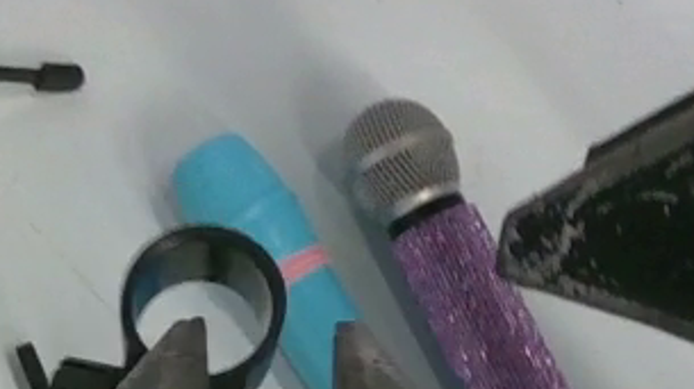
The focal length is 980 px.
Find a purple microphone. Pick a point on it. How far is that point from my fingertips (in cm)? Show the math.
Where the fingertips would meet: pixel (269, 350), depth ≈ 14.9 cm
Purple microphone: pixel (403, 164), depth ≈ 40.7 cm
Ahead = object depth − fingertip depth = 40.7 − 14.9 = 25.8 cm
Right of the fingertips ≈ 5.3 cm
Down from the fingertips ≈ -4.4 cm
Straight-line distance = √(ahead² + right² + down²) = √(25.8² + 5.3² + (-4.4)²) = 26.7 cm
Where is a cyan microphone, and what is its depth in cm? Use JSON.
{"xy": [228, 189], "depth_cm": 39.9}
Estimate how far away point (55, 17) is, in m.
0.468
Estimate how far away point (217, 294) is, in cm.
41.8
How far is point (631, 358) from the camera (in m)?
0.431
